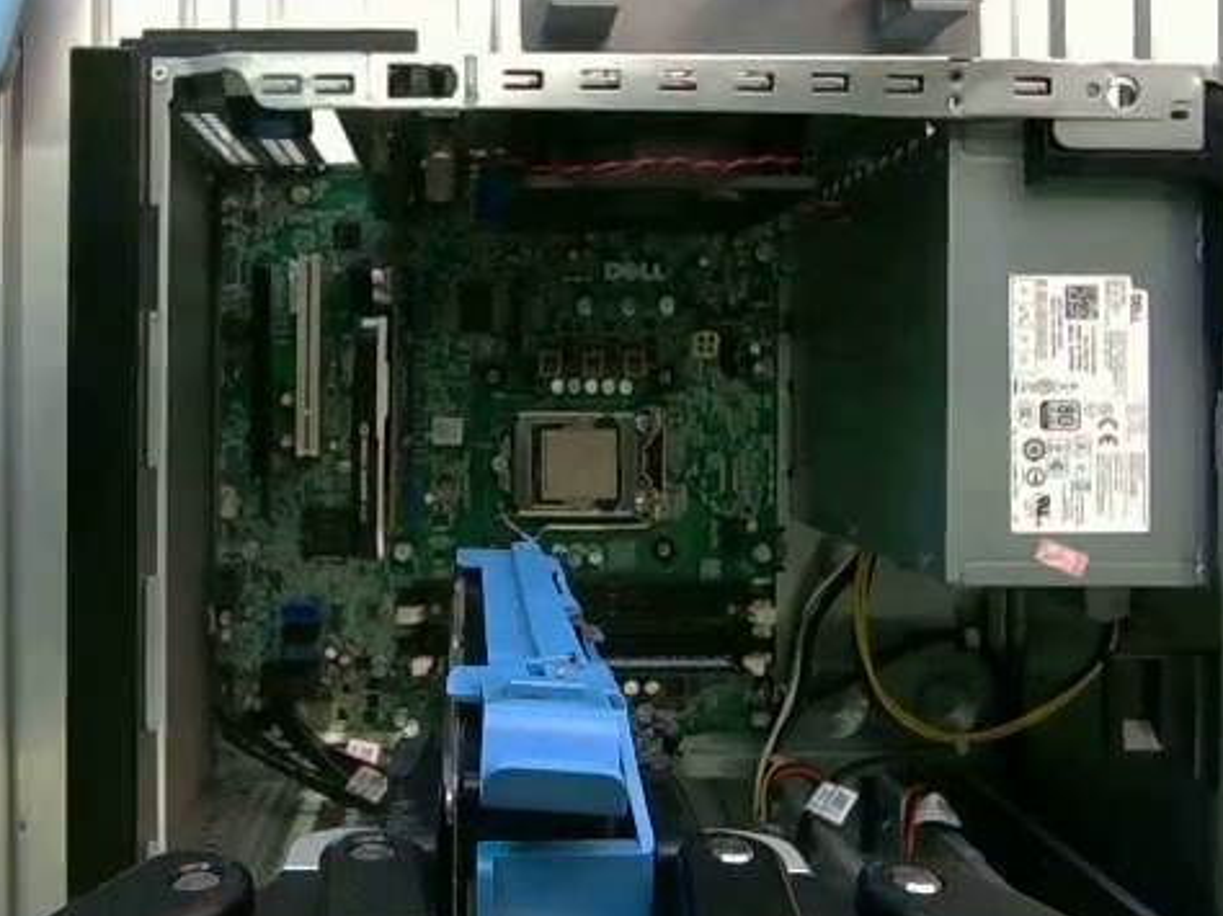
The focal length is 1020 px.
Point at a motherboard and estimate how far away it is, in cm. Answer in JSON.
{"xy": [450, 380], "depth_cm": 44.3}
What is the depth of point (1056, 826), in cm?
39.8
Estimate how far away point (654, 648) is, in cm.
43.8
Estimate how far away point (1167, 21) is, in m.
0.464
